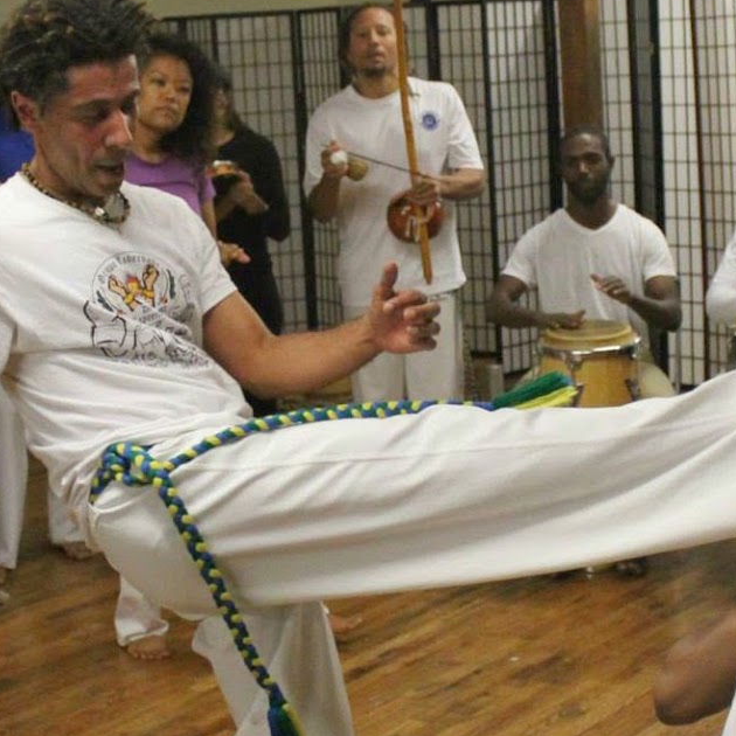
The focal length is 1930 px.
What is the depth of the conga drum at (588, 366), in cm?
560.5
